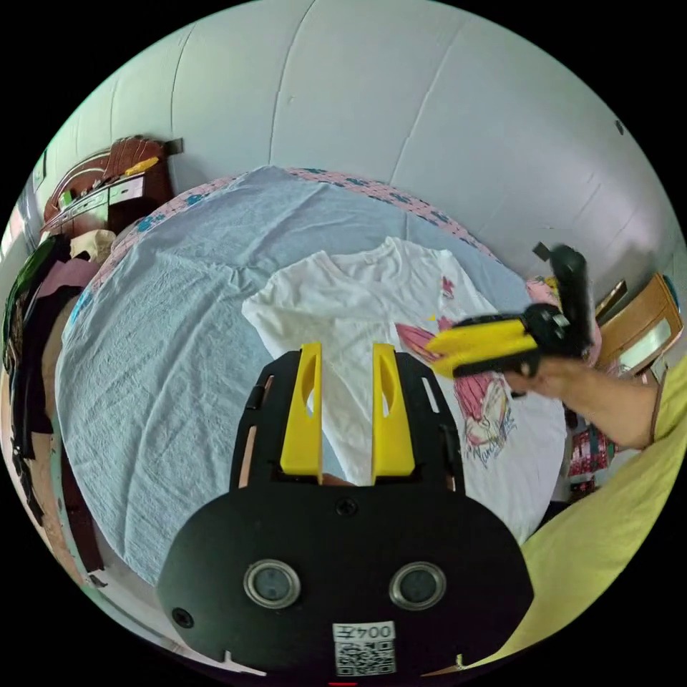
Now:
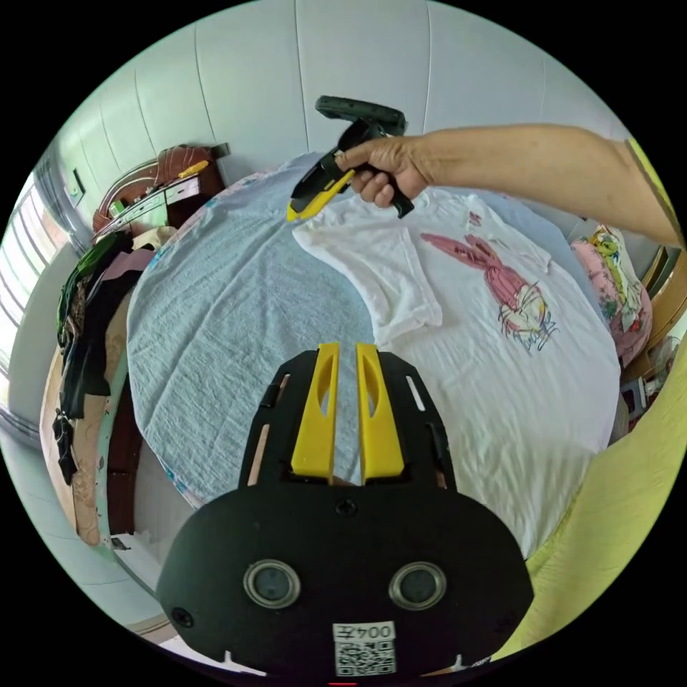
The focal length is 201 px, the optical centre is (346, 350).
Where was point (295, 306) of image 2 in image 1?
hidden
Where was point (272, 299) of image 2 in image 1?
[214, 436]
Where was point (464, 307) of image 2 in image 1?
hidden
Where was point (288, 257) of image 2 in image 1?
[227, 360]
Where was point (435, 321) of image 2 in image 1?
hidden
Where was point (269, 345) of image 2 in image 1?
hidden
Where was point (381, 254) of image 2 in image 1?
[344, 365]
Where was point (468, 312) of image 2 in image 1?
hidden
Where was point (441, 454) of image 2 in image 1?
on the gripper
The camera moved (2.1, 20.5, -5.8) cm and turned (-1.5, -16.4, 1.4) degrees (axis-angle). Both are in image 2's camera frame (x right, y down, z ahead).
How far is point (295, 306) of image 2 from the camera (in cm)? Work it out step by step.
Match in image 1: hidden, so can't triangulate
Depth ≈ 32.5 cm
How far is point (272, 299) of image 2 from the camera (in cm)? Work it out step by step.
Match in image 1: (214, 436)
Lens distortion: too large to triangulate
Depth ≈ 33.3 cm
